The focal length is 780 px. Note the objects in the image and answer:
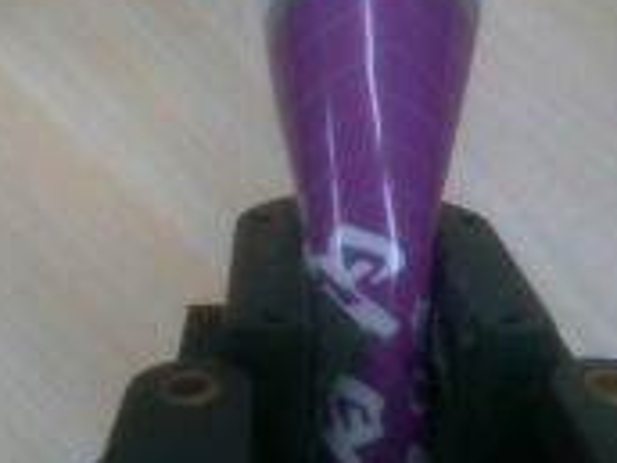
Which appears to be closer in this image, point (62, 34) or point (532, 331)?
point (532, 331)

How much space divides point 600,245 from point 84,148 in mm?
117

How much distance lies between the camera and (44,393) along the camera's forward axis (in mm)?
174

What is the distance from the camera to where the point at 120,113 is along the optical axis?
17.9 centimetres

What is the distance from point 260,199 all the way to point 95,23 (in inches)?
2.28

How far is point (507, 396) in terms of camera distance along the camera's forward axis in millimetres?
75

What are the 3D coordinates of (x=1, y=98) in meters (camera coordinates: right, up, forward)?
(-0.072, 0.031, 0.181)

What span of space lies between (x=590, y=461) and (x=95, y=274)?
133 millimetres

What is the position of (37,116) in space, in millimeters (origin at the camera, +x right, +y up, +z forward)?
(-63, 27, 180)

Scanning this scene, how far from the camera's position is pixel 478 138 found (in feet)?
0.57

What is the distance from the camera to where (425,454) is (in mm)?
84

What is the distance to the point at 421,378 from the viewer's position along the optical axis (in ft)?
0.28

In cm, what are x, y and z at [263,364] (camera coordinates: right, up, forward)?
(-0.4, -1.3, 7.5)

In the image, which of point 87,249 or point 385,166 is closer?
point 385,166

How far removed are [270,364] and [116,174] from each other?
0.11 meters

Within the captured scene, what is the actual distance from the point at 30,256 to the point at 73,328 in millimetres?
19

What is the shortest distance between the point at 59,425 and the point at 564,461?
13.3 centimetres

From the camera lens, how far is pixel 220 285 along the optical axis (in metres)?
0.17

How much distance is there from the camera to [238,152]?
17.6 cm

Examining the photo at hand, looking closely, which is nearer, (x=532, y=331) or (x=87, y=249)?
(x=532, y=331)

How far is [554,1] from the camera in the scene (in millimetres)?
175
